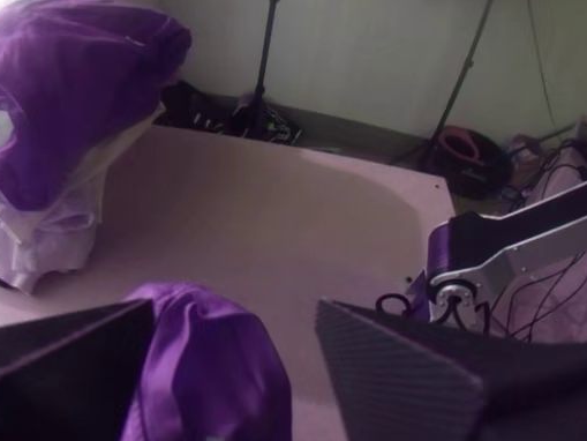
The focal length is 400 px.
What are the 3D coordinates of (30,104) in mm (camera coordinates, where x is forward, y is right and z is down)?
(267, -215, -97)

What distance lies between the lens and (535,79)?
159.1cm

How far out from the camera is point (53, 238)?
0.344m

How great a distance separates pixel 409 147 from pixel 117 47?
198.6 centimetres

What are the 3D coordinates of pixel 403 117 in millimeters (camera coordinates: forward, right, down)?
(1957, 576, -522)

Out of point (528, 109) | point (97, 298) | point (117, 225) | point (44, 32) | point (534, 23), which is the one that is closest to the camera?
point (44, 32)

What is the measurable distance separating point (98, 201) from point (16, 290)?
0.138m

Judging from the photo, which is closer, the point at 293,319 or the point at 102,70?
the point at 102,70

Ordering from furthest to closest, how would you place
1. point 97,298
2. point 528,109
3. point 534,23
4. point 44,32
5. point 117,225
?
point 528,109 → point 534,23 → point 117,225 → point 97,298 → point 44,32

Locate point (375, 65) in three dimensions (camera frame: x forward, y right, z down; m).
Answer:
(1.733, 0.399, -0.713)

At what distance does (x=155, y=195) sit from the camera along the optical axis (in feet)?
1.526

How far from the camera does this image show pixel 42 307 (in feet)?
1.109

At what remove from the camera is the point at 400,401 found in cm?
6.7

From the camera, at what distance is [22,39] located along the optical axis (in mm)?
272

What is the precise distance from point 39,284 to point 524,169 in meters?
2.125

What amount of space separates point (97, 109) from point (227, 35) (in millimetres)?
1543

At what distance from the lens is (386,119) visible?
1.981 meters

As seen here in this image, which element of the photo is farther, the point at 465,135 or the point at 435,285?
the point at 465,135

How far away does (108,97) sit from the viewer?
0.341 meters

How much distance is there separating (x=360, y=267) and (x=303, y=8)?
143.2 cm

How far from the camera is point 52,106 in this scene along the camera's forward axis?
0.284 m

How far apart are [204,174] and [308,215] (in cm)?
14.4
